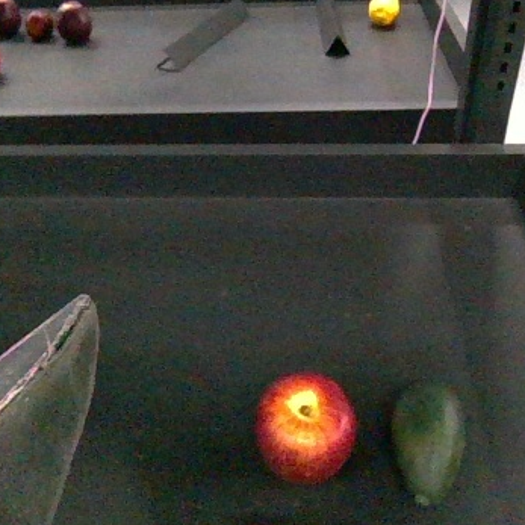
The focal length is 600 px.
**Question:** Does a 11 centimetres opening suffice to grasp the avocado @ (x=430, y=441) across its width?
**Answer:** yes

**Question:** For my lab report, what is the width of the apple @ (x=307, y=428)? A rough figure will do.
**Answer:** 8 centimetres

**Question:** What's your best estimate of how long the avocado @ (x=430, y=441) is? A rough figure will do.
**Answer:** 10 centimetres

